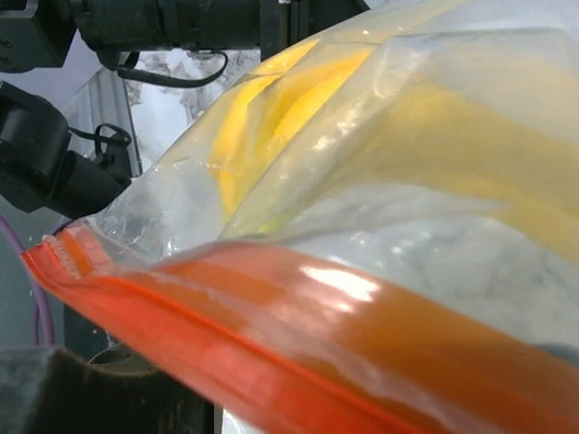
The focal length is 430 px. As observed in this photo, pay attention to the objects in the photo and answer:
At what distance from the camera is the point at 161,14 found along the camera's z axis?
9.06 inches

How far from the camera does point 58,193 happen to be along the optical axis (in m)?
0.39

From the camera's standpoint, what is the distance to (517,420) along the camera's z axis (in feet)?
0.11

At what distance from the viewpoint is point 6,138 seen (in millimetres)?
337

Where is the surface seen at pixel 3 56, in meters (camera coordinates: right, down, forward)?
(-0.165, -0.093, 0.241)

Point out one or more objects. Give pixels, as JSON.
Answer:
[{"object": "strip", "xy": [305, 346]}]

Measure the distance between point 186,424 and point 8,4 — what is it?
252mm

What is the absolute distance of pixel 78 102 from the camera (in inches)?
25.20

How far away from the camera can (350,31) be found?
9.92 inches

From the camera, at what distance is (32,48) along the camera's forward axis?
0.769ft

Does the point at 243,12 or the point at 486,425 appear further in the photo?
the point at 243,12

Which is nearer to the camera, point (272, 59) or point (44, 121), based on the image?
point (272, 59)

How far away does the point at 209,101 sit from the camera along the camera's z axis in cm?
44.4

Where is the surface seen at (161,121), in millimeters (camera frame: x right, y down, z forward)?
(-144, -108, 482)

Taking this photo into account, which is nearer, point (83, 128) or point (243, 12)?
point (243, 12)

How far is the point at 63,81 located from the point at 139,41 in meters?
0.48

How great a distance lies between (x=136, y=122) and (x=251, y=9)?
0.33m

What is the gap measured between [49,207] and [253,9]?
28.8 centimetres
